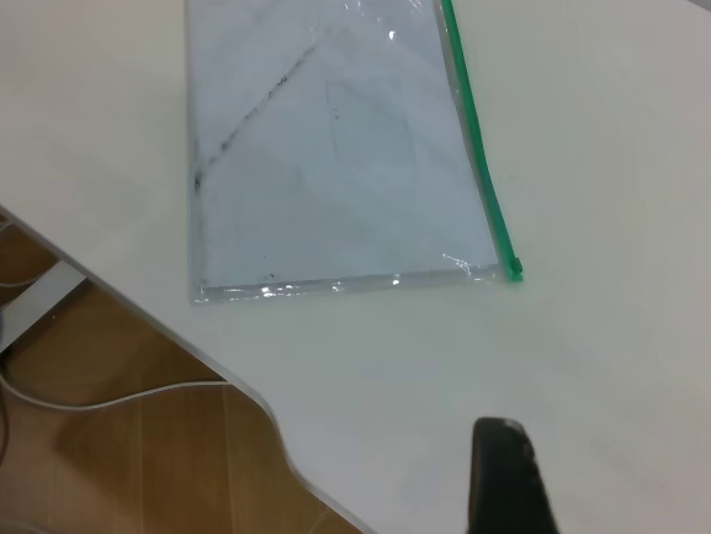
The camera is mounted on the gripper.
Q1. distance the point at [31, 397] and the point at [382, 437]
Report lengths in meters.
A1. 1.068

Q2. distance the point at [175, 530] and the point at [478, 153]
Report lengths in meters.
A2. 0.924

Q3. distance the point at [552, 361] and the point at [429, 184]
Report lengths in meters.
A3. 0.168

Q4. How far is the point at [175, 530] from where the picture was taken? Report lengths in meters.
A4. 1.253

